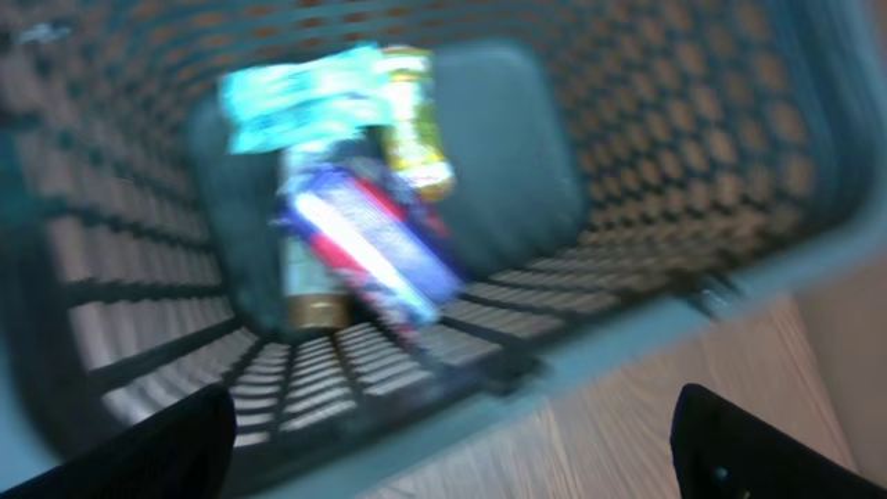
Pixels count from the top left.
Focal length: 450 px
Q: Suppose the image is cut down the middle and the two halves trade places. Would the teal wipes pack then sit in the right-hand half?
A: Yes
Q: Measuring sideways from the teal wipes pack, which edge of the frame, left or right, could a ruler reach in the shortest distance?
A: Left
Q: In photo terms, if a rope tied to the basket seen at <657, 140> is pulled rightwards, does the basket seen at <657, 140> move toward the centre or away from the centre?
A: Away from the centre
